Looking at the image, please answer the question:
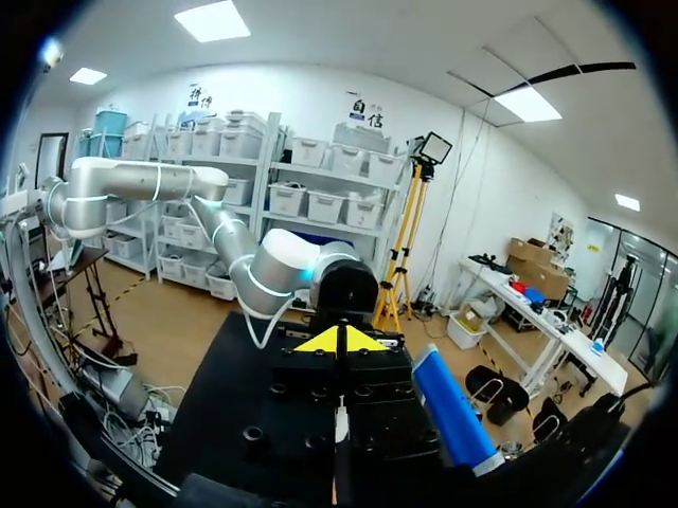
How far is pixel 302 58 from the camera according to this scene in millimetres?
1742

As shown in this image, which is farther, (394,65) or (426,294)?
(426,294)

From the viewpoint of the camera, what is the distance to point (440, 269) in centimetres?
267.1

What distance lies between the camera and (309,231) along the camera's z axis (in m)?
2.392

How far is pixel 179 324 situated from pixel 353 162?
6.687 ft

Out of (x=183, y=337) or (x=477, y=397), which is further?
(x=183, y=337)

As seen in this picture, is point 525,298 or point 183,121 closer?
point 525,298

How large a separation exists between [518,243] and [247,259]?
10.745ft

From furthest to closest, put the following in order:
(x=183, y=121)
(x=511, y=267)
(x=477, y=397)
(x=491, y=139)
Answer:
(x=511, y=267), (x=491, y=139), (x=183, y=121), (x=477, y=397)

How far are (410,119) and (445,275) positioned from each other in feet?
6.527

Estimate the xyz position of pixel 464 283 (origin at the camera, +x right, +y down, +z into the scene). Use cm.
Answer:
(163.0, 48.2, 267.5)

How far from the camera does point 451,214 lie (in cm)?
247.9

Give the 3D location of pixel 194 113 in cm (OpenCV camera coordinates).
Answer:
(-175.0, -157.0, 183.4)

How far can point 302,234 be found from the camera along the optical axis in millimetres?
2367

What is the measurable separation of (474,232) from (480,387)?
2149 mm

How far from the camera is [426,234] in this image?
8.217 ft

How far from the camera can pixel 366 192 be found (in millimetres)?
2165

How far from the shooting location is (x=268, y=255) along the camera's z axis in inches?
14.52

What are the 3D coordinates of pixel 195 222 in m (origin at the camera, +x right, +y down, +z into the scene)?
(-1.346, -0.224, 1.705)

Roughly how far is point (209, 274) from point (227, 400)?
5.489ft

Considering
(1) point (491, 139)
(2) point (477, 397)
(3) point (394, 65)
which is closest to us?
(2) point (477, 397)

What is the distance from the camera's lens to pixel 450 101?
2.032 m

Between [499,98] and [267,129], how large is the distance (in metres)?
2.310
